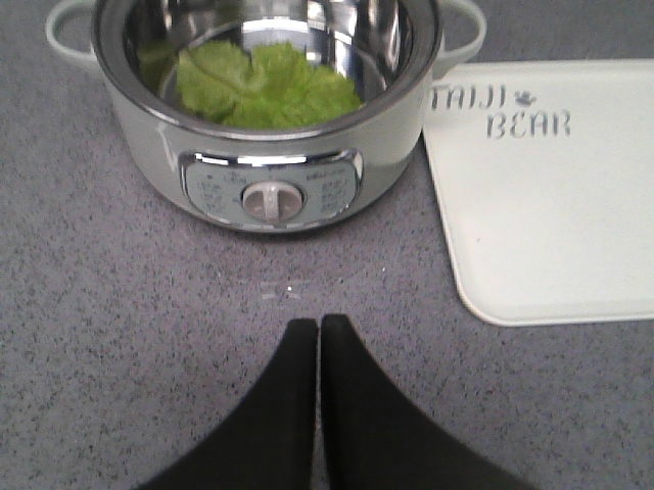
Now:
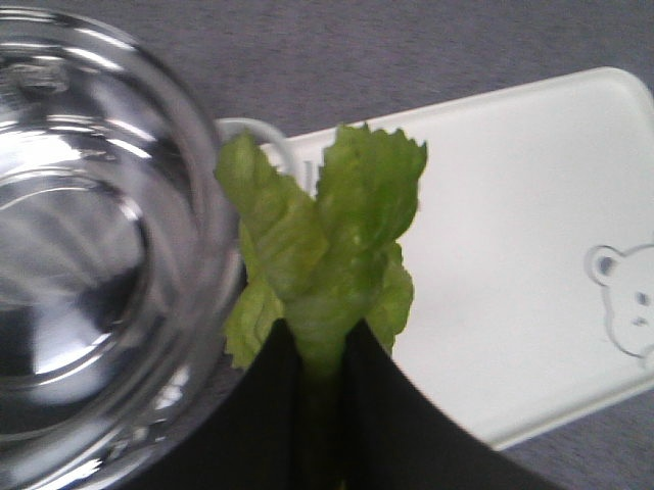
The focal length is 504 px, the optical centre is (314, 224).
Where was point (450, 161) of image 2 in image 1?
[611, 107]
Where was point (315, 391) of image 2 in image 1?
moved
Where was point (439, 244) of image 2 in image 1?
[594, 164]
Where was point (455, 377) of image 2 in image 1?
[596, 264]
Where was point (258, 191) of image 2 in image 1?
moved
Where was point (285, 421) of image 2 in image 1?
on the gripper
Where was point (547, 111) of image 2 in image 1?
out of view
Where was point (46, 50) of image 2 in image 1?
out of view
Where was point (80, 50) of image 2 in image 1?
out of view
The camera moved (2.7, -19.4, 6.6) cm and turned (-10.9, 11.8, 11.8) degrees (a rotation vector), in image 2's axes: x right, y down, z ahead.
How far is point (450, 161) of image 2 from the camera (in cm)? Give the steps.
In image 1: (611, 107)
Lens distortion: small
Corrected for the turn = (611, 107) rotated by (10.9, -11.8, -11.8) degrees = (463, -32)
Disparity in y = -32 - 161 = -193 px
Pixels from centre = -32 - 224 = -256 px
Depth = (focal length * move down - pixels from centre * move ahead) / disparity = (504 * (-19.4) - (-256) * 6.6) / (-193) = (-9777.6 - (-1689.6)) / (-193) = -8088 / (-193) = 41.9 cm
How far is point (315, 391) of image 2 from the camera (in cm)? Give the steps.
In image 1: it moved, so can't triangulate
Estimated depth: about 10.2 cm
